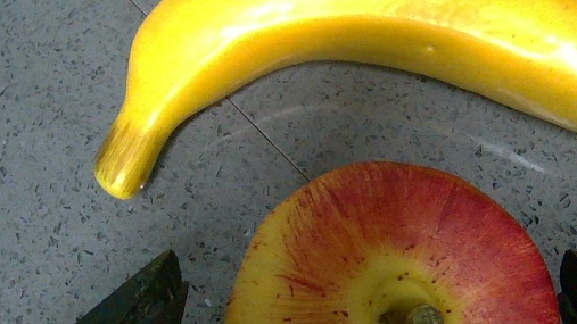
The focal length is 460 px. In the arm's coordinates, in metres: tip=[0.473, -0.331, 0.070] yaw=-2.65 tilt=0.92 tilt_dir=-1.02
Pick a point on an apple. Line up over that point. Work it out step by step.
Apple: pixel (396, 304)
Going straight down, the gripper lands at: (360, 258)
Error right in the picture ≈ 0.006 m
Error up in the picture ≈ -0.011 m
Picture right, in the arm's axes = (cos(yaw), sin(yaw)) = (cos(-2.65), sin(-2.65)) = (-0.882, -0.472)
Picture up, in the arm's axes = (-sin(yaw), cos(yaw)) = (0.472, -0.882)
Move = error right * picture right + error up * picture up = 0.006 * (-0.882, -0.472) + (-0.011) * (0.472, -0.882) = (-0.010, 0.007) m
Target = tip + move = (0.473, -0.331) + (-0.010, 0.007) = (0.463, -0.324) m
Length of the move = sqrt((-0.010)^2 + 0.007^2) = 0.012 m
Lined up before moving (within 0.02 m)? 0.012 < 0.02, so yes
